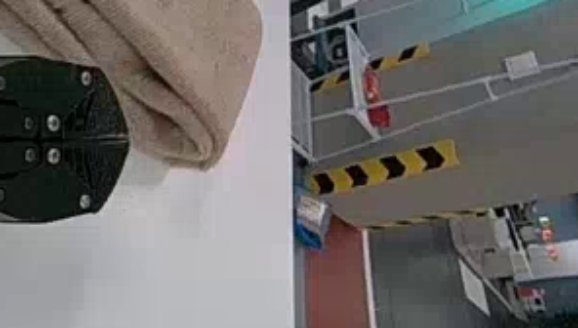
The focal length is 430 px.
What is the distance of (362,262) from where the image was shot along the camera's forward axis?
9.663ft

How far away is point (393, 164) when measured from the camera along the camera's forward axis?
6.997 ft

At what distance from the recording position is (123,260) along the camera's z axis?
259mm

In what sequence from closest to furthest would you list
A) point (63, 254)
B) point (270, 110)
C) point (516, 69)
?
point (63, 254), point (270, 110), point (516, 69)

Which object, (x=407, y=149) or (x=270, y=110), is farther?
(x=407, y=149)

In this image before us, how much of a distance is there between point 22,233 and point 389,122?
2.10 metres

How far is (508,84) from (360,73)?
2.218ft

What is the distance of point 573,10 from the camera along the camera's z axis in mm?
1944

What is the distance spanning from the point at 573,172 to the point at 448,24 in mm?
973

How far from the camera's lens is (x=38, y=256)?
0.700ft

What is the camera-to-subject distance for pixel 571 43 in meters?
1.90

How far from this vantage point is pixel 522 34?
2032mm

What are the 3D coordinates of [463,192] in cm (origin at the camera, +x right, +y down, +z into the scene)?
(93.6, 14.9, 233.3)

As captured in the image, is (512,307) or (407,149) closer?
(407,149)

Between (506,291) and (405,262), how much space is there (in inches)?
308.92

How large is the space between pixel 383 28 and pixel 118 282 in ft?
8.21

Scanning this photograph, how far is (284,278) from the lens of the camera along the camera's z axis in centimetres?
40.9

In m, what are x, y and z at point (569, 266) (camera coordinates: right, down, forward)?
(7.803, 2.843, 12.316)

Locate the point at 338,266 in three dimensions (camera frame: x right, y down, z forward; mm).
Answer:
(291, 606, 2580)

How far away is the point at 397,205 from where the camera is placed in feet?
8.21

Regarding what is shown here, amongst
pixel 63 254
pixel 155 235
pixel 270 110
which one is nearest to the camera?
pixel 63 254

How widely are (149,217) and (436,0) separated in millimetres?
2481

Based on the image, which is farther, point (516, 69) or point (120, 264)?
point (516, 69)
